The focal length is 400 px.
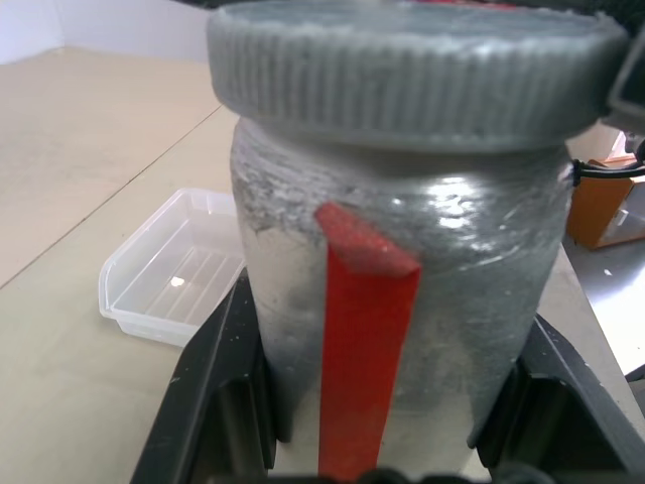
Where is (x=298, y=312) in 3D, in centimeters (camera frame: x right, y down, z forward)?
(-0.3, 1.0, 5.6)

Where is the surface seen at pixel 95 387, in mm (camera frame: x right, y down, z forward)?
(-122, 77, 210)

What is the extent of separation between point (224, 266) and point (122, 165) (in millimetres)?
189

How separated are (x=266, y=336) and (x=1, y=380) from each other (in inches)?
9.07

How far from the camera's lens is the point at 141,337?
0.754 ft

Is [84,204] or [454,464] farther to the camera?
[84,204]

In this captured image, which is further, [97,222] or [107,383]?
[97,222]

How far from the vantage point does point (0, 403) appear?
0.661 feet

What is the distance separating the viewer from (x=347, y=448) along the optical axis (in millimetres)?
64

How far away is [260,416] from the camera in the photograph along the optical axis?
0.209ft

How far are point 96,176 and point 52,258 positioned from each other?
0.114 meters

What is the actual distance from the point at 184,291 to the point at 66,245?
0.111 meters

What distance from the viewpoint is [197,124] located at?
477mm

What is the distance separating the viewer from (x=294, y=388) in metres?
0.061

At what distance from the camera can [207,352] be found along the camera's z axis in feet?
0.204

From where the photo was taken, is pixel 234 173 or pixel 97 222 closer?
pixel 234 173

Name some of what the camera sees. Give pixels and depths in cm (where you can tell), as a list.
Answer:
- clear box [171,267]
- jar [393,301]: 5.6 cm

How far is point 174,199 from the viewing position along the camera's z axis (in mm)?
275
